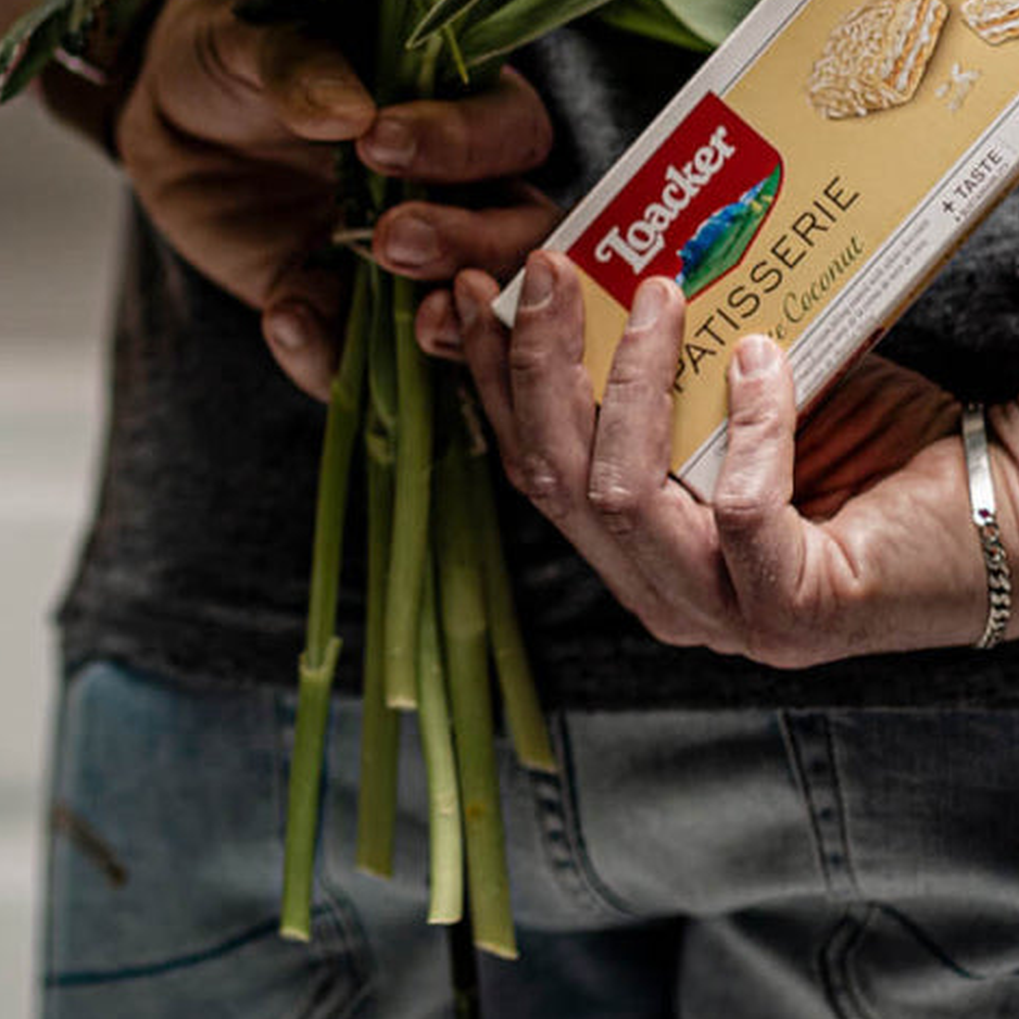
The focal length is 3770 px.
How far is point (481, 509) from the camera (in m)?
0.97
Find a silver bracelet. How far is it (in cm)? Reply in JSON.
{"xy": [989, 526], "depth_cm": 90.1}
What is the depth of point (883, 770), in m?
0.96
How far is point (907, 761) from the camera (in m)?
0.96
